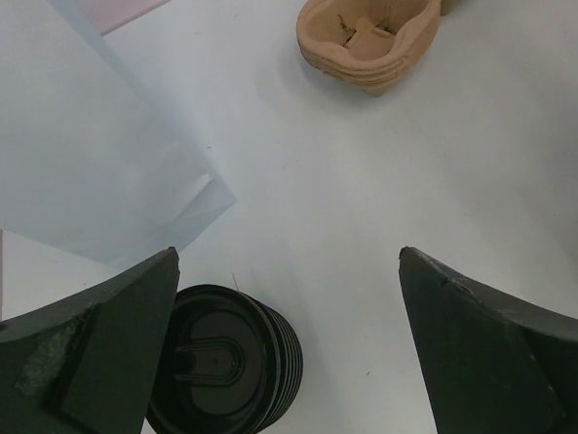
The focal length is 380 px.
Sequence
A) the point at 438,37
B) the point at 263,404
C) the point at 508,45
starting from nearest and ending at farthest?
1. the point at 263,404
2. the point at 508,45
3. the point at 438,37

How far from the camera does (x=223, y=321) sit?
0.234 metres

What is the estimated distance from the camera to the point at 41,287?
37.2cm

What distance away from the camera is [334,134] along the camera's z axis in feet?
1.133

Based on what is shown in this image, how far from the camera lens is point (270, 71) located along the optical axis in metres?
0.392

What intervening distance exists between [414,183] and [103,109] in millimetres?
230

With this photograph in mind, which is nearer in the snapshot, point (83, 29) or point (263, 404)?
point (83, 29)

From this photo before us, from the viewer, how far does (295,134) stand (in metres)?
0.356

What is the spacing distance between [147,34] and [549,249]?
48.1 centimetres

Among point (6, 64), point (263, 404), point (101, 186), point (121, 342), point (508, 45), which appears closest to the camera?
point (121, 342)

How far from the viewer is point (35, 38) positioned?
0.525 ft

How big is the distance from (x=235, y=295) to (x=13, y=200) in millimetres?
132

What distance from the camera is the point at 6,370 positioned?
0.061 m

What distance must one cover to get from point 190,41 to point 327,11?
0.626 ft

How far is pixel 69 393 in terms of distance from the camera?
78 millimetres

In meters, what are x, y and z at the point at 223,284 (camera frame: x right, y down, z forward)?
(-0.055, 0.057, 0.323)

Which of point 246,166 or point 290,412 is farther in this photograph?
point 246,166

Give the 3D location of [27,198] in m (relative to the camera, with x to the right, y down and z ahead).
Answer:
(-0.144, -0.010, 0.209)

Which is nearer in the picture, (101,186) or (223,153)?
(101,186)

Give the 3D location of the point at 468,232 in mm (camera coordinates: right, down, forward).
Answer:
(135, 12, 285)

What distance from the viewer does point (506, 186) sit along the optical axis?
289mm

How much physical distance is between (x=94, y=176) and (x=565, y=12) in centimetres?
40.1

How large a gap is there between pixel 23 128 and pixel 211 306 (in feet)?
0.447
